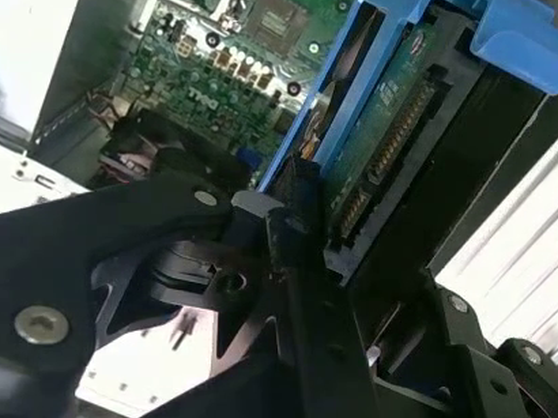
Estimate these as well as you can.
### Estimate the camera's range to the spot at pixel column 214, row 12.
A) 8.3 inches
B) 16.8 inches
B)

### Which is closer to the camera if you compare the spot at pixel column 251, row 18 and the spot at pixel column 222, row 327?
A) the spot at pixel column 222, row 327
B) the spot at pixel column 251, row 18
A)

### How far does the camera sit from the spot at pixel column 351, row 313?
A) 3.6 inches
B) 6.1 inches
A)

